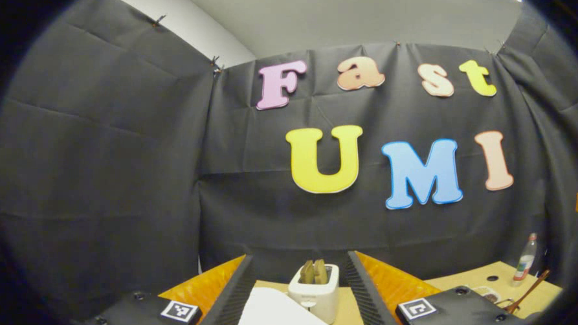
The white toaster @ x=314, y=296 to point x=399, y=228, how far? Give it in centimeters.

45.5

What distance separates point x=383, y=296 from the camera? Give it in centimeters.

7.7

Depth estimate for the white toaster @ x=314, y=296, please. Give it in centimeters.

44.2

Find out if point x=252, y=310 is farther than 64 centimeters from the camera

no

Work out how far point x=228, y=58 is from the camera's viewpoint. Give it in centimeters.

234.2

